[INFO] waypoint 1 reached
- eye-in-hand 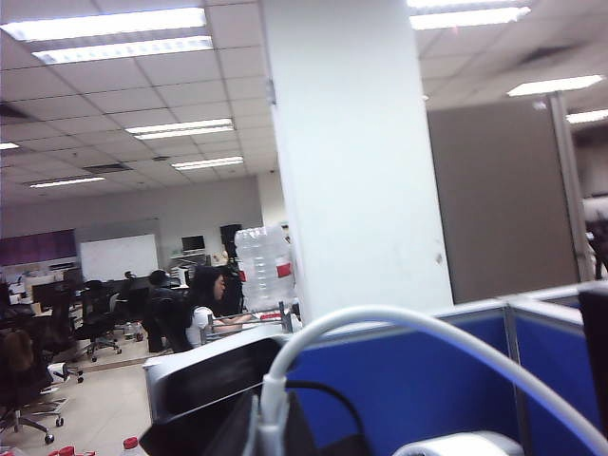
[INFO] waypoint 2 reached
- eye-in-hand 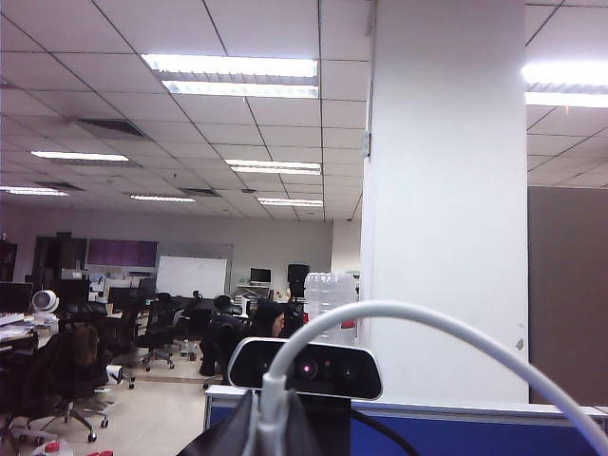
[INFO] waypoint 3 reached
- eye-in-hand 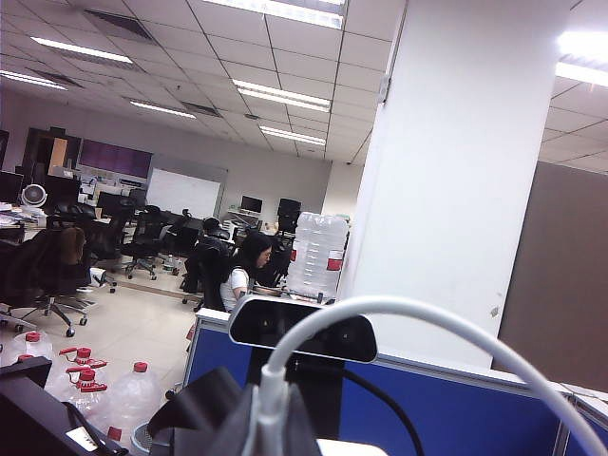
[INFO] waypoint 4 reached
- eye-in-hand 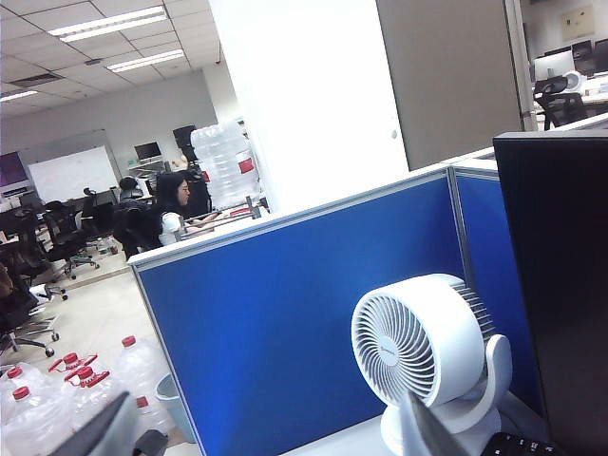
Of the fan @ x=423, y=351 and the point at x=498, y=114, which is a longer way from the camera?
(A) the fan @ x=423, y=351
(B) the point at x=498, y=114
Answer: (B)
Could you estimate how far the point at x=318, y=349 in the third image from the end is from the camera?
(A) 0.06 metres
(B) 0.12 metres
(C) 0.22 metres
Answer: (C)
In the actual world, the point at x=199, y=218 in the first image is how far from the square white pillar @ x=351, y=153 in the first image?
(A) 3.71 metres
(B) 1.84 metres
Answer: (A)
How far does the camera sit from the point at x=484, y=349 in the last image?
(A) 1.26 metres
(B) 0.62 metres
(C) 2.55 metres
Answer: (B)
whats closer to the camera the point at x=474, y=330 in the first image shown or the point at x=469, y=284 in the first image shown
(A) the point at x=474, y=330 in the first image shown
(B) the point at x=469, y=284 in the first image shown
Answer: (A)
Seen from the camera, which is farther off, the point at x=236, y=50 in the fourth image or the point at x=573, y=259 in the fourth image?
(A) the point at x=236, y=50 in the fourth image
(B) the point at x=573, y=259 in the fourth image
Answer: (A)
